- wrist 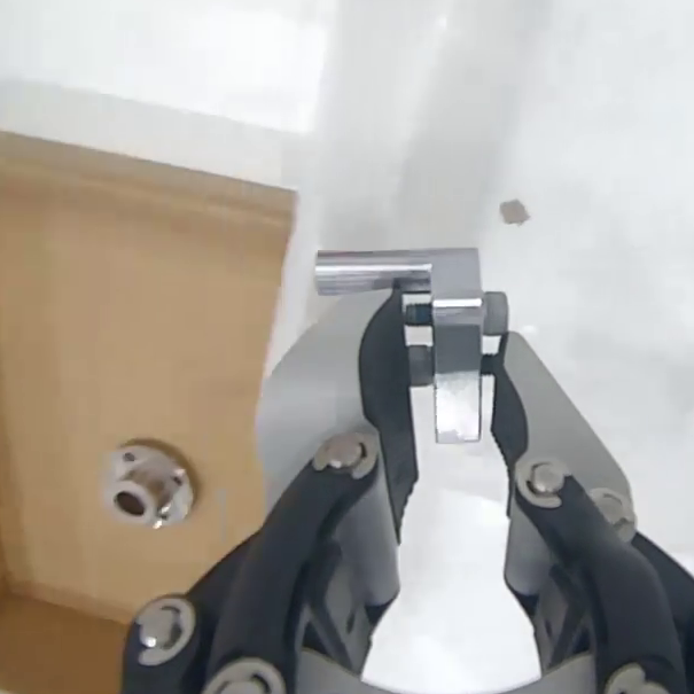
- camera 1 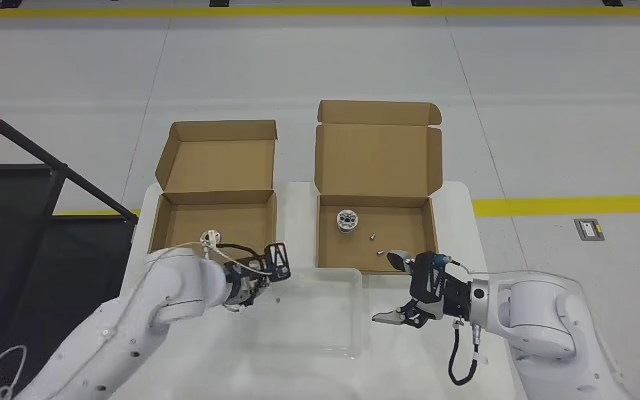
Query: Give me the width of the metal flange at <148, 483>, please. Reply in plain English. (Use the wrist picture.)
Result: roughly 53 mm
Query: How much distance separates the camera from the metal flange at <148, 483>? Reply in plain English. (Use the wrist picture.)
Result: It's about 315 mm away.
